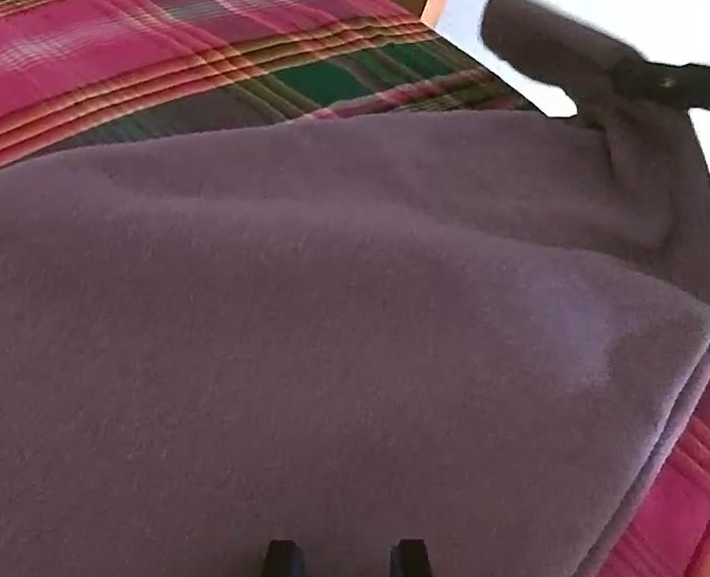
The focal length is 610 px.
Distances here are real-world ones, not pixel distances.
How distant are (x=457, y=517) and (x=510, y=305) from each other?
72 millimetres

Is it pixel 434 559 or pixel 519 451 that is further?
pixel 519 451

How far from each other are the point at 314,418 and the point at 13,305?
0.078 m

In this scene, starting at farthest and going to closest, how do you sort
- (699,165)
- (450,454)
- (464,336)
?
(699,165) → (464,336) → (450,454)

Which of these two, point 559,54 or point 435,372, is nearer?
point 435,372

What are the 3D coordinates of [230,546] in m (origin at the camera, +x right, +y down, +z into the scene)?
(-0.025, 0.051, 0.113)

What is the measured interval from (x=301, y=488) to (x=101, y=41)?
0.243 meters

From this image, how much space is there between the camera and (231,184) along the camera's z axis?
6.93 inches

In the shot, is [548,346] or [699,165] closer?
[548,346]

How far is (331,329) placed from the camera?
15.4cm

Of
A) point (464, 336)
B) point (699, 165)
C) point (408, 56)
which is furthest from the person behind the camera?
point (408, 56)

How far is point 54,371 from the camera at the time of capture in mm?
124

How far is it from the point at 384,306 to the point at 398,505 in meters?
0.055

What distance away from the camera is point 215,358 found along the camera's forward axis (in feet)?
0.455

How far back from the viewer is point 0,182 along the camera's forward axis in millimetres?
145

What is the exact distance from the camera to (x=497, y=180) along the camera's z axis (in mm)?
227

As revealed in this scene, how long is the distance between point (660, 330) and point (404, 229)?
102 millimetres

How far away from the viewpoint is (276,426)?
0.436ft

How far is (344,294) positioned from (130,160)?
0.073 meters

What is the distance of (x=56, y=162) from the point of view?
154 mm

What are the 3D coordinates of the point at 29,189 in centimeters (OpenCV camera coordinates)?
(-8.6, -3.0, 14.6)

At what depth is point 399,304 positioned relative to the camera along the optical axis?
166 mm

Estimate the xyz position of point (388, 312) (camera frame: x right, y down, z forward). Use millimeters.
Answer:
(9, 7, 163)
